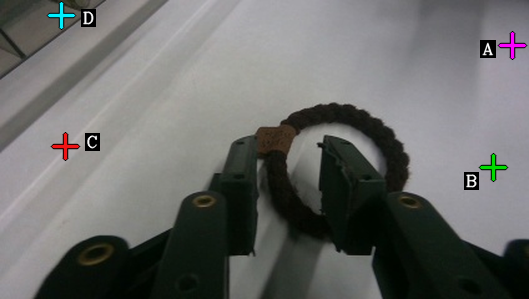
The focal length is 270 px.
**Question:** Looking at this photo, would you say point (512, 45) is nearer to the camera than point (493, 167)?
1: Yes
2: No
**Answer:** 2

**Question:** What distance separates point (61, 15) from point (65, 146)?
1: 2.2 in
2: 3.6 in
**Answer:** 2

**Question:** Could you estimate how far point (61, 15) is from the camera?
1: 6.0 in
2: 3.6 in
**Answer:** 1

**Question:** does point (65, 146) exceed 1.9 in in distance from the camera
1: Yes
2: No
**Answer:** 1

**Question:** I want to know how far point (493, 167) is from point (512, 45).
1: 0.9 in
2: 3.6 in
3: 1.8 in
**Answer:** 2

